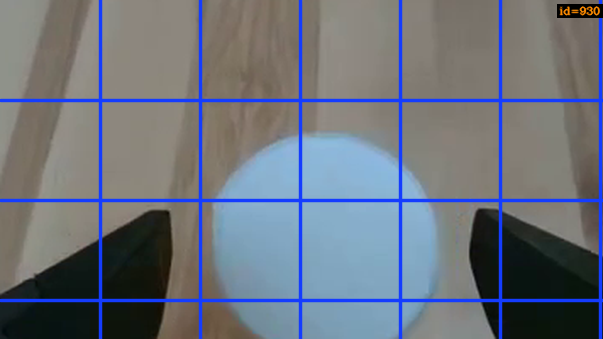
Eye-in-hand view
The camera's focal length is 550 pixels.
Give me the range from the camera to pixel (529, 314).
Roughly 9 cm.

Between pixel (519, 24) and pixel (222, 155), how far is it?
roughly 13 cm

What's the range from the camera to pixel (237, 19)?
Somewhere near 21 cm.

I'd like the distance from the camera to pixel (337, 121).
20 cm or so.

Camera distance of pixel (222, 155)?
The camera is 19 cm from pixel (222, 155).

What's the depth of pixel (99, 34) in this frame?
Roughly 21 cm from the viewpoint.

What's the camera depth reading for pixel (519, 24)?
Depth: 21 cm.

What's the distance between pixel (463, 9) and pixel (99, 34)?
Somewhere around 14 cm.

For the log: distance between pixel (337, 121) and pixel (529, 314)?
Approximately 12 cm.

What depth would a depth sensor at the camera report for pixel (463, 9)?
Roughly 22 cm from the viewpoint.

